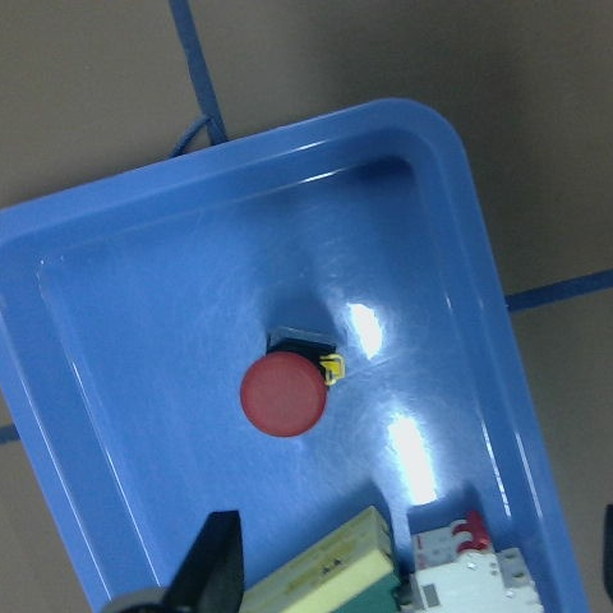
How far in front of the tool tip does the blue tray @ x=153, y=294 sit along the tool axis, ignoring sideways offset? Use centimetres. roughly 16.7 cm
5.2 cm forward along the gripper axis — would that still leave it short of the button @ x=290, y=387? yep
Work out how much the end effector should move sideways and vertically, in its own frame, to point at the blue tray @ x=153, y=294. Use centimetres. left: 13.2 cm, then up: 4.7 cm
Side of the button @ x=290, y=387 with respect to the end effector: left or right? left
